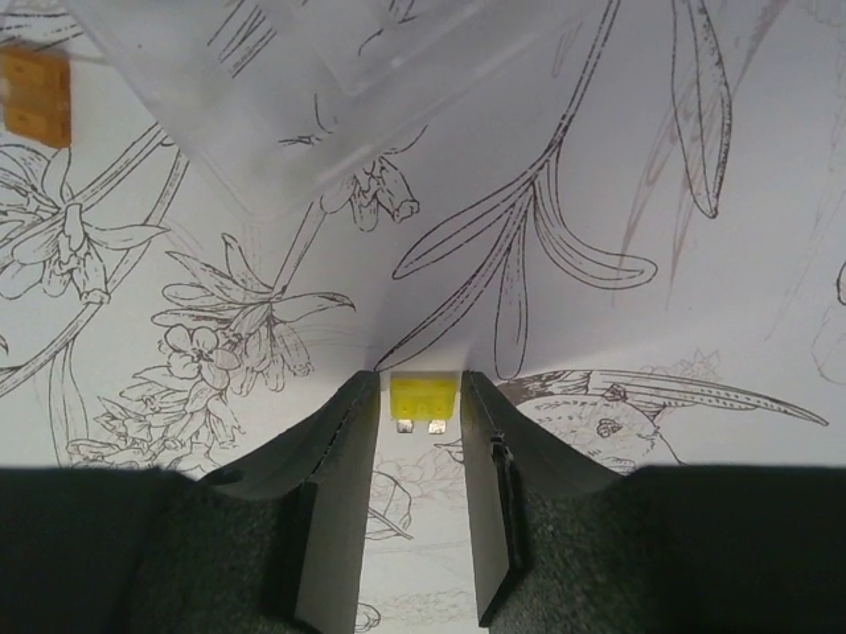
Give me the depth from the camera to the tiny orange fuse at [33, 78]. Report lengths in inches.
Approximately 4.4 inches.
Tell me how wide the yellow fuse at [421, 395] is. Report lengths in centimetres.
Approximately 1.8 centimetres.
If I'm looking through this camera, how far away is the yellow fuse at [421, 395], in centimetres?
Approximately 15.0 centimetres.
